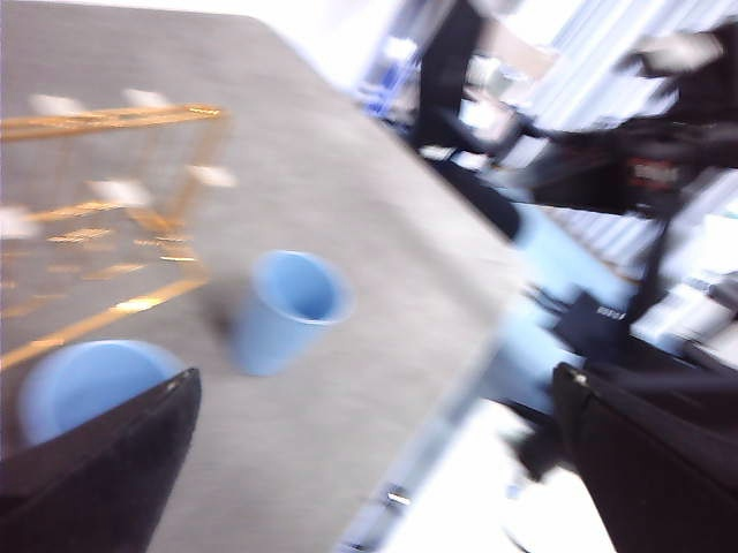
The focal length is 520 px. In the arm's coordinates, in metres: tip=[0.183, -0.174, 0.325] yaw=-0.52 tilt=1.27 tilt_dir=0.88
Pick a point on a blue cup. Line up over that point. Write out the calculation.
Blue cup: pixel (298, 296)
Going straight down, the gripper lands: below the image
Offset right in the image ≈ 0.044 m
Offset up in the image ≈ 0.285 m
Image right, in the arm's axes = (cos(yaw), sin(yaw)) = (cos(-0.52), sin(-0.52)) = (0.868, -0.497)
Image up, in the arm's axes = (-sin(yaw), cos(yaw)) = (0.497, 0.868)
Move = offset right * image right + offset up * image up = 0.044 * (0.868, -0.497) + 0.285 * (0.497, 0.868) = (0.180, 0.226) m
Target = tip + move = (0.183, -0.174) + (0.180, 0.226) = (0.363, 0.052) m
Length of the move = sqrt(0.180^2 + 0.226^2) = 0.289 m
Lined up already (within 0.02 m)? 0.289 >= 0.02, so no
